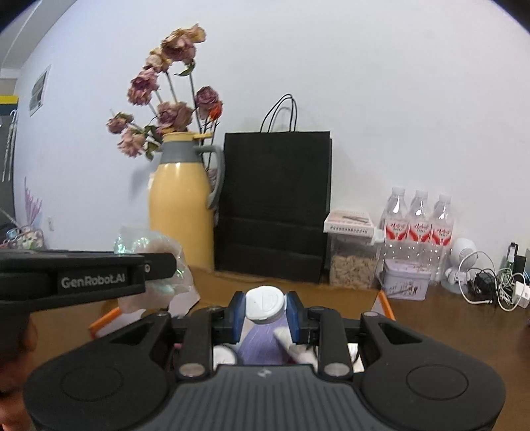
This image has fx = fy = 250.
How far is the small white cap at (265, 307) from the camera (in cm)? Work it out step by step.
True size: about 2.3 cm
Opposite edges: (265, 285), (265, 324)
Size in the image = 324 - 285 = 39 px
Depth = focal length * true size / size in the image = 250 * 2.3 / 39 = 14.7 cm
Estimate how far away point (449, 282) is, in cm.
49.3
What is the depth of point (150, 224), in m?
0.47
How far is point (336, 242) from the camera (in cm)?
49.4
